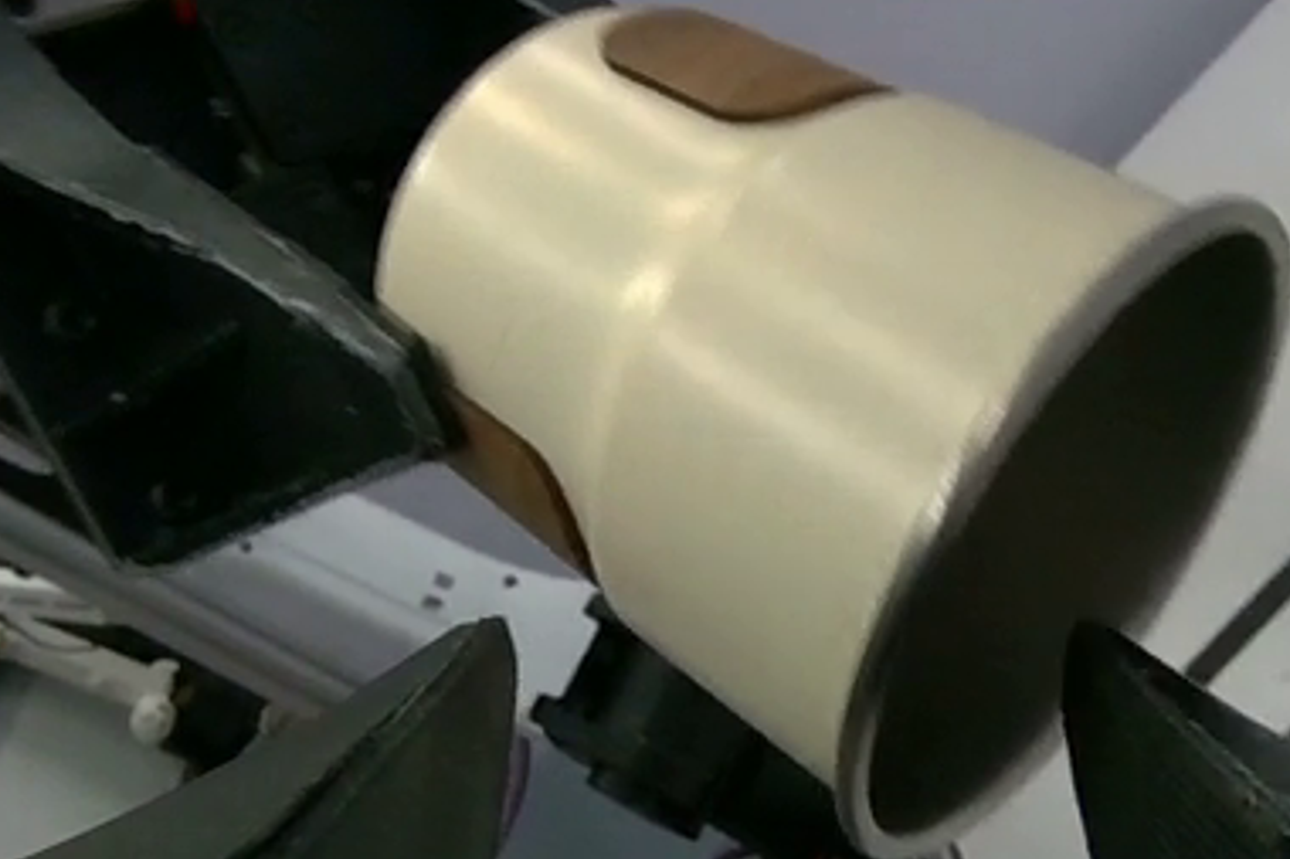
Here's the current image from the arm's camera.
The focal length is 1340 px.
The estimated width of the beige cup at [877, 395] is 0.062 metres.
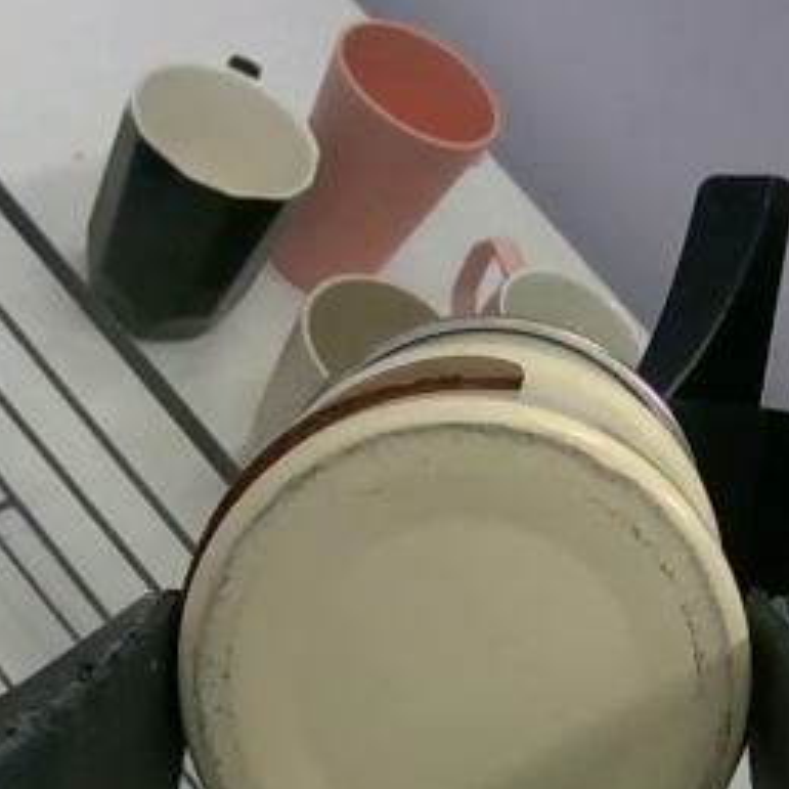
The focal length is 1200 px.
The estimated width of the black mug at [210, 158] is 0.073 metres.
